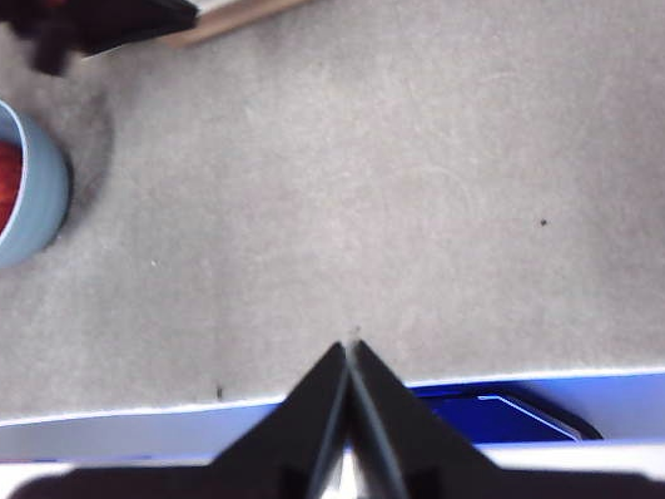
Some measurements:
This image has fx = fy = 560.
Work out which of the point at x=54, y=6 and the bowl @ x=39, y=178 is closer to the camera.

The point at x=54, y=6

Between the point at x=267, y=184 and the point at x=38, y=90, which is further from where the shot was taken?

The point at x=38, y=90

How far away does the point at x=482, y=241 sit from the point where this was shot?

Approximately 29.0cm

